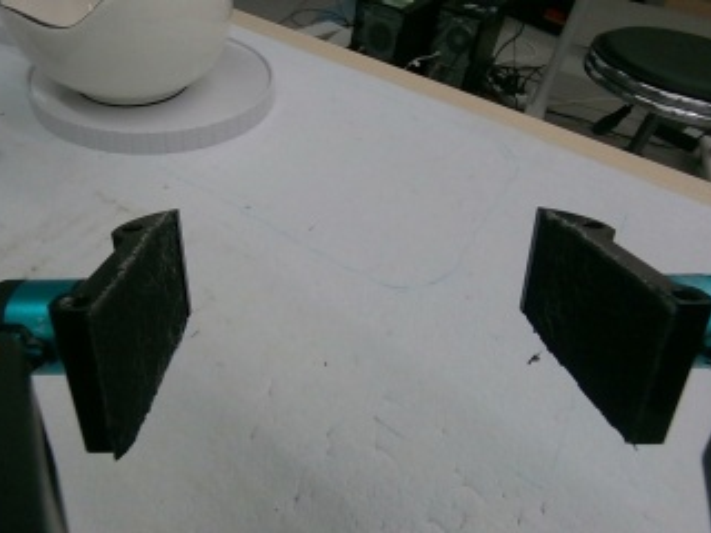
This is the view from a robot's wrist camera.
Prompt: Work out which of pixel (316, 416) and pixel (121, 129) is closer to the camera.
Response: Pixel (316, 416)

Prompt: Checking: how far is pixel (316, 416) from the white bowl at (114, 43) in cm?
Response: 21.8 cm

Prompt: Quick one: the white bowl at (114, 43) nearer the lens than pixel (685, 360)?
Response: No

